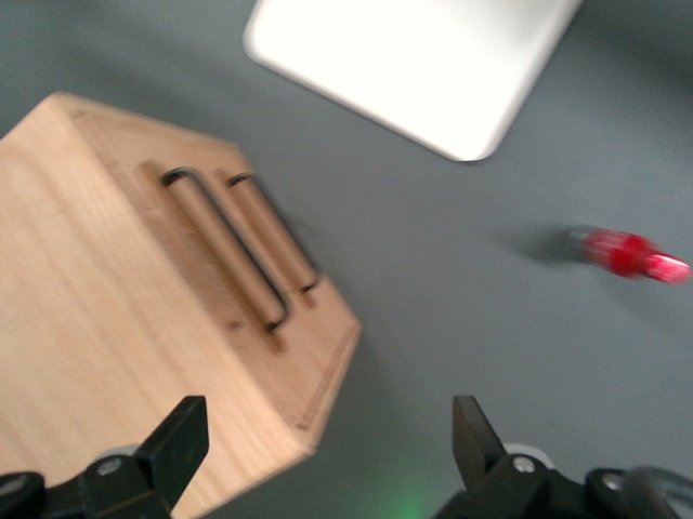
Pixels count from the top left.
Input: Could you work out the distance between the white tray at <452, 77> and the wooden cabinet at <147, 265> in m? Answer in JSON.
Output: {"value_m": 0.454}
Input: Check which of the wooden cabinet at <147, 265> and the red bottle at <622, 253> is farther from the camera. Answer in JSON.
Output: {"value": "red bottle"}
